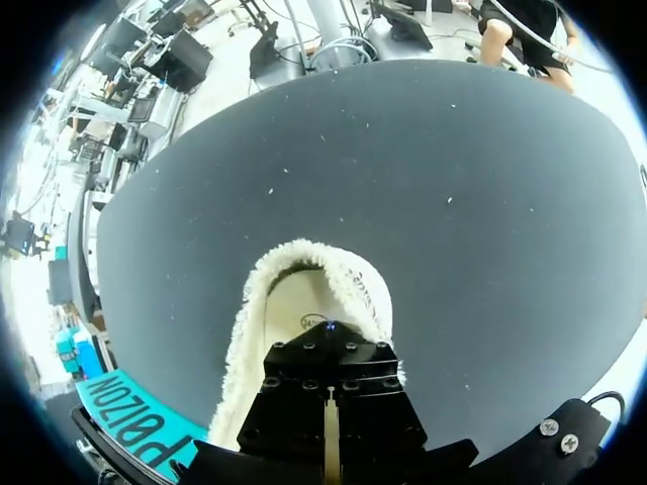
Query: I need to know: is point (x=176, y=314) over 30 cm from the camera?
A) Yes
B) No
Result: B
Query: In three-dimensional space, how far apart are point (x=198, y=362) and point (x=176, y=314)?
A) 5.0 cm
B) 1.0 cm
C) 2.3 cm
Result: A
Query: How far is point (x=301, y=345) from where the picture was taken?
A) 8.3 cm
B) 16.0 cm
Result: A
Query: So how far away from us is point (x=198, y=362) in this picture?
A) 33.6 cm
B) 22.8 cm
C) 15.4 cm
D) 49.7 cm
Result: C
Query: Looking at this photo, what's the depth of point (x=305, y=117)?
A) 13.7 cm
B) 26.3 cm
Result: A
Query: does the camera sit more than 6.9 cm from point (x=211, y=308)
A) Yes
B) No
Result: A
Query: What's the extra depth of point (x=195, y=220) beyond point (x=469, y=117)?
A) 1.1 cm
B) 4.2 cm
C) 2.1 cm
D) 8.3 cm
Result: B
